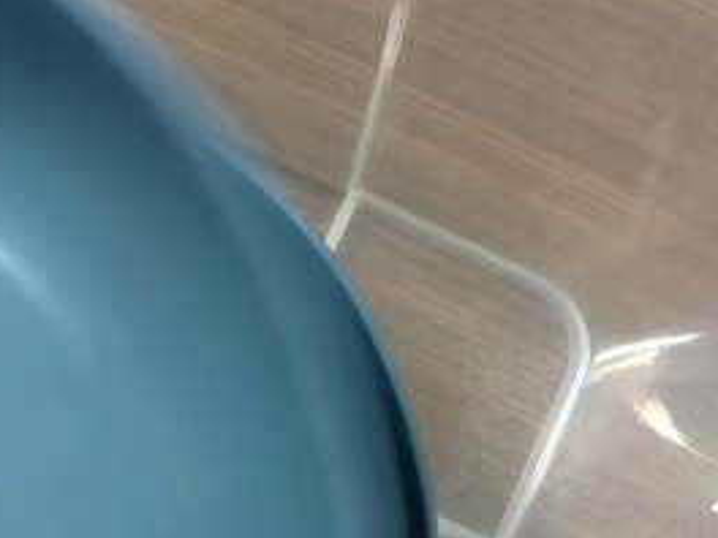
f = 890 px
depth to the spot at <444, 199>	0.242m.
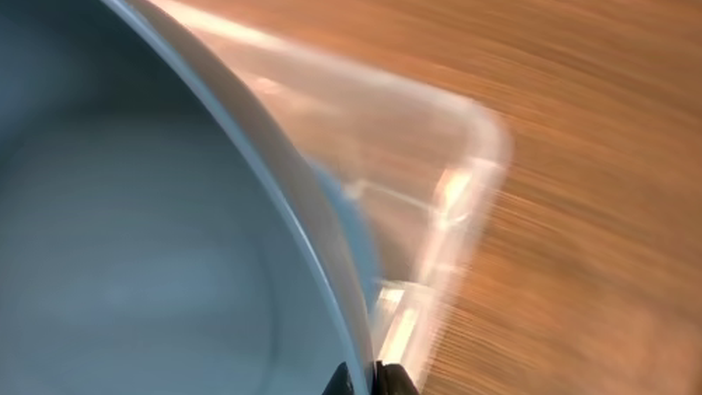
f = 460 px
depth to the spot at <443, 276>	0.335m.
